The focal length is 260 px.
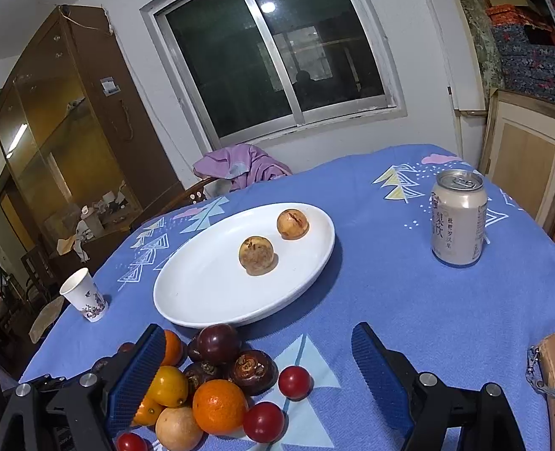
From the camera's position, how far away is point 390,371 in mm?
66

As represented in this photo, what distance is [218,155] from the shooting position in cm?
120.1

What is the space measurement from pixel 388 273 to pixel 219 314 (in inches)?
7.83

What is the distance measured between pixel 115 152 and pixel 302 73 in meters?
1.06

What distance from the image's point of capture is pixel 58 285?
1.35 m

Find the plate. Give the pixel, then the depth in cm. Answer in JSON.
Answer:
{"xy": [195, 281], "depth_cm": 36.3}

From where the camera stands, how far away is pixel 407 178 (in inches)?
16.61

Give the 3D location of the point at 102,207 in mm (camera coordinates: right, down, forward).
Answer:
(-1229, -162, 1544)

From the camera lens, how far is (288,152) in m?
1.40

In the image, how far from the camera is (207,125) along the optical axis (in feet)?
4.92

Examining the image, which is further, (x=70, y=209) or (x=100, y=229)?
(x=70, y=209)

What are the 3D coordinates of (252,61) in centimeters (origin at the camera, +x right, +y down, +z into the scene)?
(-12.6, -95.3, 128.1)

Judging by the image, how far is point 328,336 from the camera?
0.22 m

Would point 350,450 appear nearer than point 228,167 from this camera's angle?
Yes

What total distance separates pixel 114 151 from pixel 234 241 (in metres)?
1.04

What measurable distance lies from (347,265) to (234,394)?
19.7 centimetres

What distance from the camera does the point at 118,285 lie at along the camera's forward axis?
0.45 metres

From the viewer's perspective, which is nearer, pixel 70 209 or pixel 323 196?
pixel 323 196
